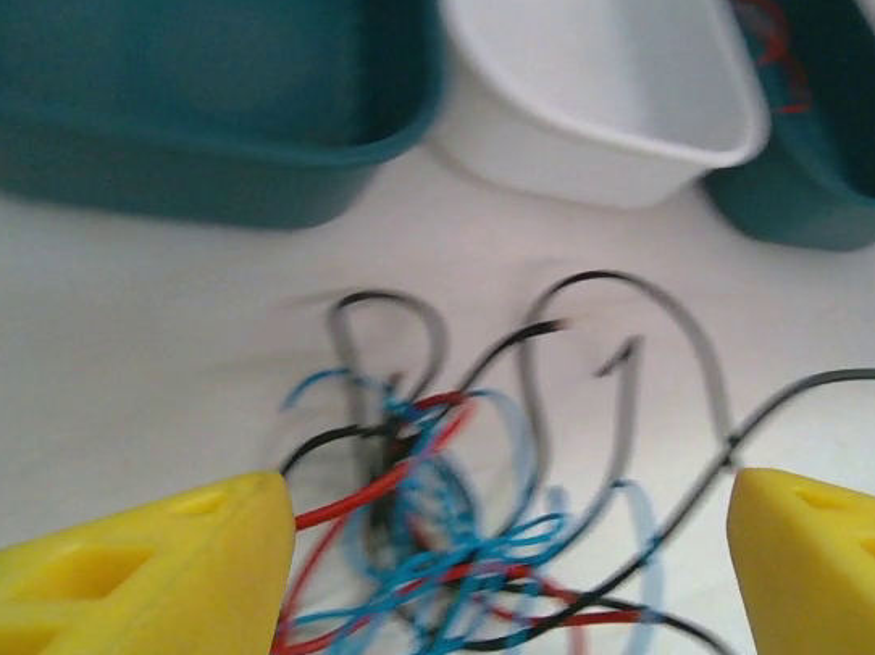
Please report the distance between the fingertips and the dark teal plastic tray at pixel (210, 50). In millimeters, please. 232
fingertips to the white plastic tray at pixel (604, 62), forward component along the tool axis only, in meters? 0.322
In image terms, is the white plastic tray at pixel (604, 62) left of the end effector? no
